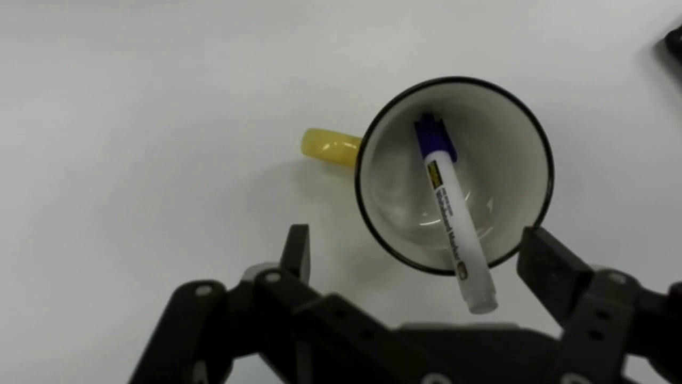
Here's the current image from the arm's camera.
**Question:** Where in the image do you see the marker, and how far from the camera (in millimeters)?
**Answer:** (452,207), 197 millimeters

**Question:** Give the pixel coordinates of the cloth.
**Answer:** not in view

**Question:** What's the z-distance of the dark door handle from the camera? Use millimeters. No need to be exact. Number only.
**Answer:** not in frame

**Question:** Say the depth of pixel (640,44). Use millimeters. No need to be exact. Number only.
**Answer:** 266

